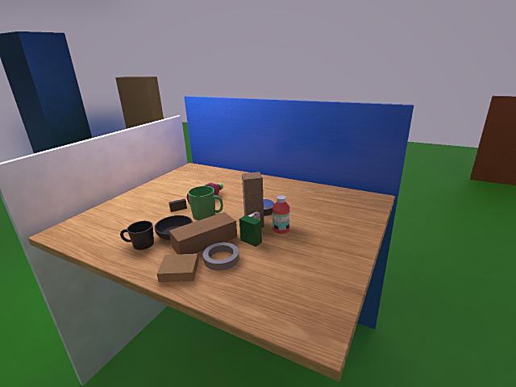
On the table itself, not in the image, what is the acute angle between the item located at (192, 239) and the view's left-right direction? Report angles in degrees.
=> 35
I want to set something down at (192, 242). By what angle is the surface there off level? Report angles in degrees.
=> 90
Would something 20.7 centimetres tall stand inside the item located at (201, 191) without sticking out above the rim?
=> no
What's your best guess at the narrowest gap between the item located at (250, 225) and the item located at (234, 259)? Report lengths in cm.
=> 5.6
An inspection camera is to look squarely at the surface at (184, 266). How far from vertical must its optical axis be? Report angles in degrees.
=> 0
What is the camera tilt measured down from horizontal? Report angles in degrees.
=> 25
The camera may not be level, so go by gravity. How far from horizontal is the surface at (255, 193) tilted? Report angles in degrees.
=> 90
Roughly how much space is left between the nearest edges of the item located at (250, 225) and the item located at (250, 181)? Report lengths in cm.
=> 4.4
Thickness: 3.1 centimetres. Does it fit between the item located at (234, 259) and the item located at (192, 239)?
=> no
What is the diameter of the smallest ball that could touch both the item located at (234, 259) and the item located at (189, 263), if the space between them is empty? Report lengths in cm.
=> 1.5
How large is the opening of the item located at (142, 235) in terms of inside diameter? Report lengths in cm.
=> 7.3
